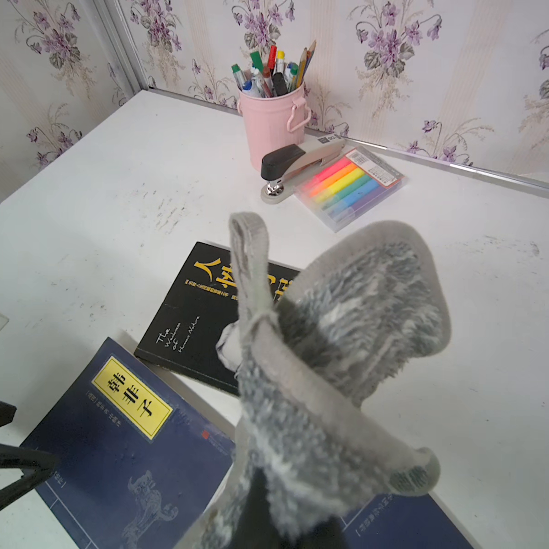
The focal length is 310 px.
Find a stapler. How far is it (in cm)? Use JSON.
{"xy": [286, 166], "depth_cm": 43.7}
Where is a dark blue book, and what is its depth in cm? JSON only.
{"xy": [145, 458], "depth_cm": 28.7}
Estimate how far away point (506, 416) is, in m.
0.29
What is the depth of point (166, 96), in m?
0.67
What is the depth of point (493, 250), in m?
0.40
